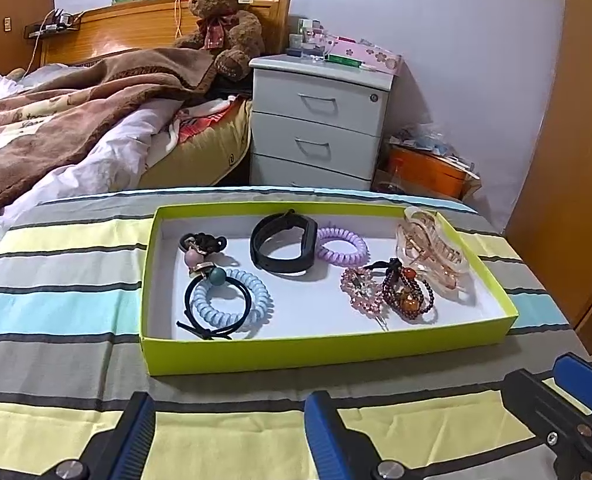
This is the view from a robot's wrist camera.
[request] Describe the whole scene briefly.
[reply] A shallow box with a lime-green rim and a white inside holds hair ties, a black wristband and beaded accessories on a striped cloth. Behind it are a bed with a brown blanket and a grey cabinet with drawers. Dark gripper parts show along the bottom edge and at the lower right.
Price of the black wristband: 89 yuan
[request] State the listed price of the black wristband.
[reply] 89 yuan
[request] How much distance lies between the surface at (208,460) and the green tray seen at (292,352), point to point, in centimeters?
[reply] Around 7.8 centimetres, point to point.
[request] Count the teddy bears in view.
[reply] One teddy bear
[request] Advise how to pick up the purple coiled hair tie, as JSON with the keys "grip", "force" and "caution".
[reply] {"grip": "pinch one side of the coiled ring", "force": "light", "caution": "it sits right beside the black wristband, so avoid catching both"}
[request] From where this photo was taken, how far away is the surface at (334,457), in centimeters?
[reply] Approximately 8.0 centimetres.
